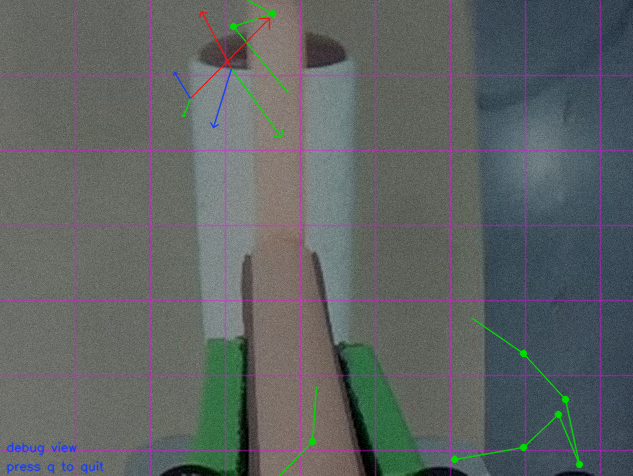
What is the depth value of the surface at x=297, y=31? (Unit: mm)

166 mm

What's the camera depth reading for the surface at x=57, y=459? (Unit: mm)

419 mm

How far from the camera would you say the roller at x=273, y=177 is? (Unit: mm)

170 mm

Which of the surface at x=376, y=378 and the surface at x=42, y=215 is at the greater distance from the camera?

the surface at x=42, y=215

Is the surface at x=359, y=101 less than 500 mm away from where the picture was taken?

yes

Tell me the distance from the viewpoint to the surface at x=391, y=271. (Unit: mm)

392 mm

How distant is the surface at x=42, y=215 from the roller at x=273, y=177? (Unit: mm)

240 mm

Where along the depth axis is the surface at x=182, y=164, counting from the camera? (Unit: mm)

370 mm

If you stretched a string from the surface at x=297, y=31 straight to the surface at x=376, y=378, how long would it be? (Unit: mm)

76 mm

